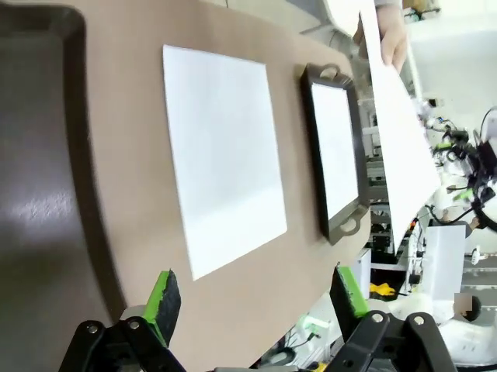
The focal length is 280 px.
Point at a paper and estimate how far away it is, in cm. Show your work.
Location: (218, 100)
Edges: (211, 53), (239, 257)
Apparent size = √((239 − 211)² + (257 − 53)²) = 206 px
Real size ≈ 30.0 cm
Distance from the camera = focal length × real size / apparent size = 280 × 30.0 / 206 = 40.8 cm
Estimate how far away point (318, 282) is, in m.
0.595
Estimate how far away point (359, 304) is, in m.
0.099
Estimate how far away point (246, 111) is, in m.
0.421
